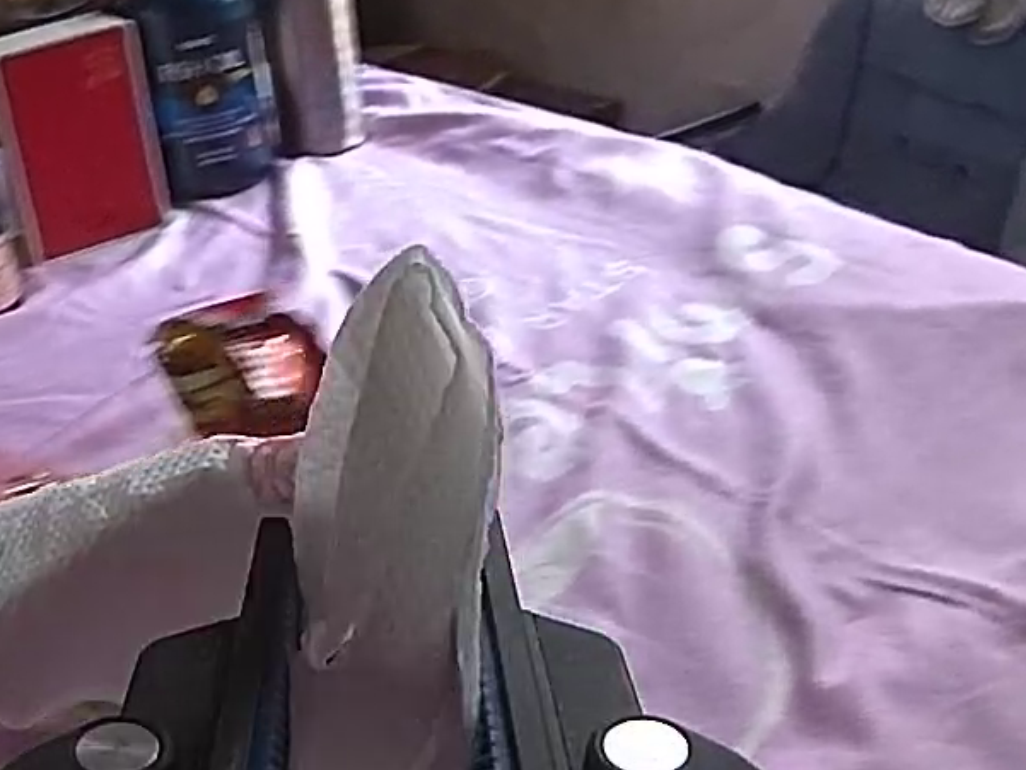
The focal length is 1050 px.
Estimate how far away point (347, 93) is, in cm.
79.4
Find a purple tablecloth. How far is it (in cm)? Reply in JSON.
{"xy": [888, 419], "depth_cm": 39.7}
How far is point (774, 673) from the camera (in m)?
0.294
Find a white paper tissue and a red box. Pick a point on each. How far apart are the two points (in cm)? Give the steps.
White paper tissue: pixel (393, 485), depth ≈ 10.1 cm
Red box: pixel (75, 135), depth ≈ 65.4 cm
Difference across the image ≈ 22.7 cm
Depth difference = 65.4 - 10.1 = 55.3 cm
Distance = sqrt(difference across the image^2 + depth difference^2) = sqrt(22.7^2 + 55.3^2) = 59.8 cm
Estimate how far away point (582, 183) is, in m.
0.657
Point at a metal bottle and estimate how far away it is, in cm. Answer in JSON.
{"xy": [308, 9], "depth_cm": 76.3}
